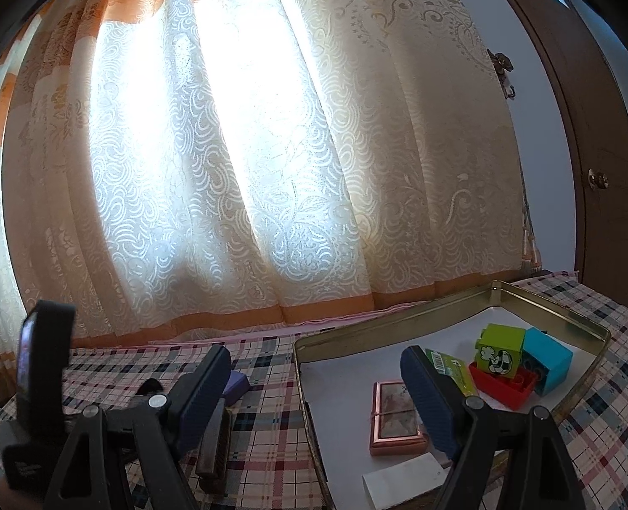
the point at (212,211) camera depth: 34.2 centimetres.
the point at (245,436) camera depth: 18.8 centimetres.
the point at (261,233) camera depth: 37.4 centimetres.
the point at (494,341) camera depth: 16.6 centimetres.
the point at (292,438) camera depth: 18.2 centimetres.
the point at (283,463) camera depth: 15.5 centimetres.
